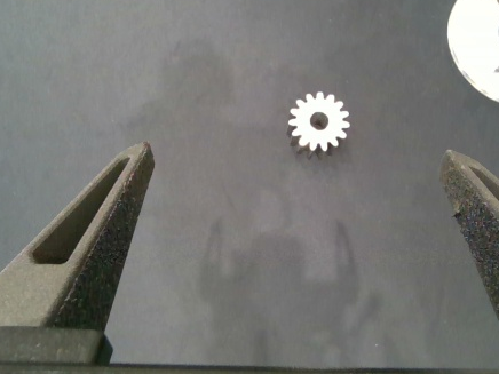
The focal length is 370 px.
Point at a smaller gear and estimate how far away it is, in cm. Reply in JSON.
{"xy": [317, 125], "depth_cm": 32.7}
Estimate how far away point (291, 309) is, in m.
0.313
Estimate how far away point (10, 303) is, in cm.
6.8
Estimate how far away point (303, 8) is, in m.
0.357
